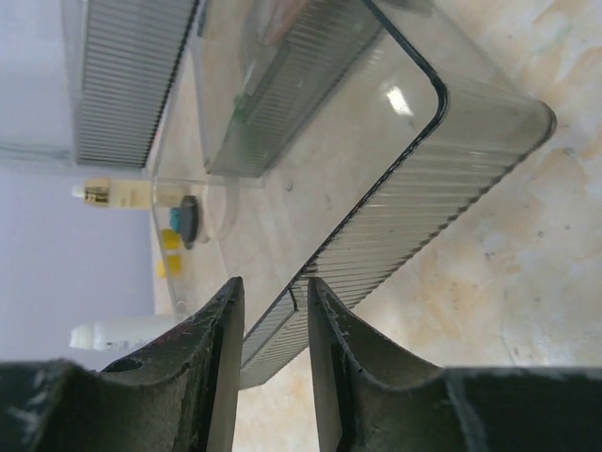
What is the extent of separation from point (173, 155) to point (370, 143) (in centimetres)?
53.0

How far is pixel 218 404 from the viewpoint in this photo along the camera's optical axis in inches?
3.38

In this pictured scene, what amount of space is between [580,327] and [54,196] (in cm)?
96.2

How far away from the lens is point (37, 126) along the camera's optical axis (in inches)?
31.59

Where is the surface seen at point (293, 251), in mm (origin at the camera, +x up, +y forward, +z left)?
(-21, 332, 6)

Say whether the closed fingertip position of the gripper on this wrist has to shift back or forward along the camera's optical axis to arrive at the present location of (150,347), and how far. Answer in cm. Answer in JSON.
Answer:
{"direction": "back", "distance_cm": 6.5}

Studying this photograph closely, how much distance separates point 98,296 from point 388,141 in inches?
30.76

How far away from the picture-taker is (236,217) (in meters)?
0.440

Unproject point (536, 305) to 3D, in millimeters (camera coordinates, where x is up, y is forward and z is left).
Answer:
(-31, 163, -93)

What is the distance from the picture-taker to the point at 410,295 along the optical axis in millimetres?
221

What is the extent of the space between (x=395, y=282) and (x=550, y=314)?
0.084 metres

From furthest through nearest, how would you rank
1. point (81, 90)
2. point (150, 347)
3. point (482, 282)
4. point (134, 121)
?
point (134, 121) > point (81, 90) > point (482, 282) > point (150, 347)

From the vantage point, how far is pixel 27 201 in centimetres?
83.1

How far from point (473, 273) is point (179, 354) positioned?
0.150 meters

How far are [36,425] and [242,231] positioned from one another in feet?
1.314

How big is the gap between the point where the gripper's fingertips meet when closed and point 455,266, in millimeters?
95

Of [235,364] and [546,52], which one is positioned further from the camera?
[546,52]

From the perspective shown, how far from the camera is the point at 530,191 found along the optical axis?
0.166m

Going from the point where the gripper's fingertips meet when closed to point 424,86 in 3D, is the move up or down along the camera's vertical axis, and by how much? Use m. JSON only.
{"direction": "up", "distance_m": 0.095}

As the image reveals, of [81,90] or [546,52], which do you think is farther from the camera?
[81,90]

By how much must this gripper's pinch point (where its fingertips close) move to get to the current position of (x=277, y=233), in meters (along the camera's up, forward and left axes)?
(0.015, 0.208, 0.011)

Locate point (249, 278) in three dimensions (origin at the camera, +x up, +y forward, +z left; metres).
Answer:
(-0.052, 0.405, 0.051)

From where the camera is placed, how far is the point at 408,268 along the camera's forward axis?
0.726 ft

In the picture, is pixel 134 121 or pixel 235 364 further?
pixel 134 121

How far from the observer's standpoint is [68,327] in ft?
2.562

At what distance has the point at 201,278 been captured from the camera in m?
0.547

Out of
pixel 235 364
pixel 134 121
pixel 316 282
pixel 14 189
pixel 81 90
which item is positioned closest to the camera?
pixel 235 364
